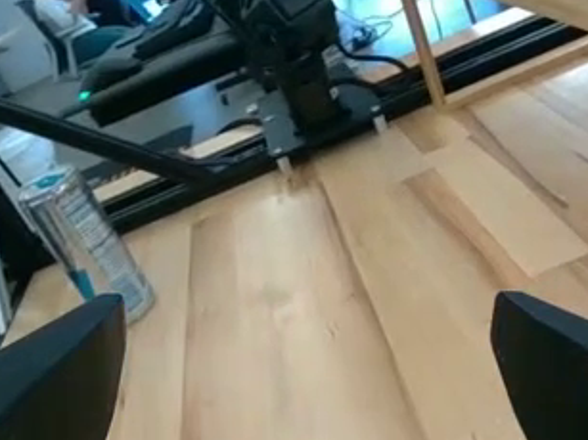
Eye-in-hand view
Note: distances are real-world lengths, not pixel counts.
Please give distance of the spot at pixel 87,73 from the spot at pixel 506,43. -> 747 millimetres
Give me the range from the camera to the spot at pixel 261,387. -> 387 millimetres
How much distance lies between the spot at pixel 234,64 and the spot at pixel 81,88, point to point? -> 281 millimetres
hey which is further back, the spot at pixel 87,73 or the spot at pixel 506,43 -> The spot at pixel 87,73
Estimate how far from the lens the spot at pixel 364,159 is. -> 597 millimetres
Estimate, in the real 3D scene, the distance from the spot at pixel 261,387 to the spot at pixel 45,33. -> 4592 millimetres
